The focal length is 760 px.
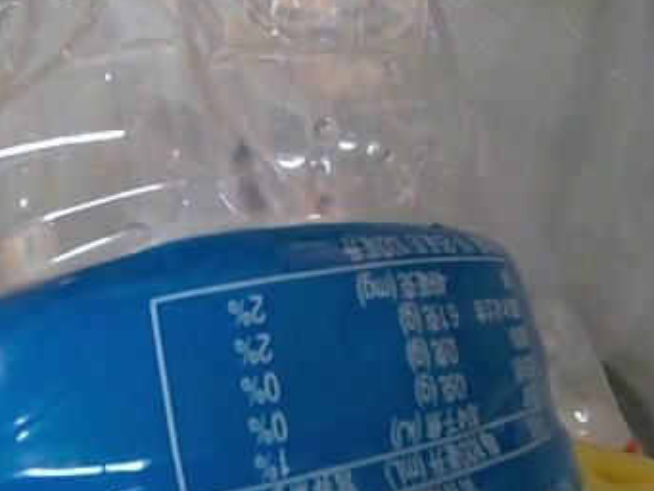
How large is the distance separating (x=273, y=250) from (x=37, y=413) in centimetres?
2.1

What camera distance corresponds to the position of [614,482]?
8.2 cm

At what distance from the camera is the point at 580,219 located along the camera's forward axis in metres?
0.25

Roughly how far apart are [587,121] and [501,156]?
31 mm

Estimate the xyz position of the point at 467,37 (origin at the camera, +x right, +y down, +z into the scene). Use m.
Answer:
(0.038, -0.057, 0.209)

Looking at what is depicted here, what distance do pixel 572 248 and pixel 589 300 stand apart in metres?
0.03

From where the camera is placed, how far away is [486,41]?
0.21 m

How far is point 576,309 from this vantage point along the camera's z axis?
286 mm

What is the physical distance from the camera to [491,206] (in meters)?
0.26

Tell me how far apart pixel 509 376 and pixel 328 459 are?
19mm

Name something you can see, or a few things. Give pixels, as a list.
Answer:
- blue-labelled bottle (219, 114)

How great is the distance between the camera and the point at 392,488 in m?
0.05

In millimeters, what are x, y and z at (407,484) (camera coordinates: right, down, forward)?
(6, 17, 55)

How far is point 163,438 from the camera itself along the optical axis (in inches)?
2.07

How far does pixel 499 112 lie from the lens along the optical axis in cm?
22.8
